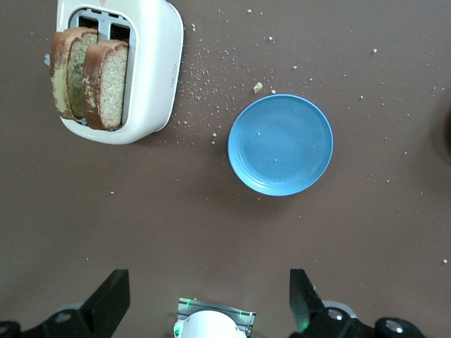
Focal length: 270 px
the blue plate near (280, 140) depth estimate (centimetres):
53.0
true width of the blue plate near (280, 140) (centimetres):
19.5
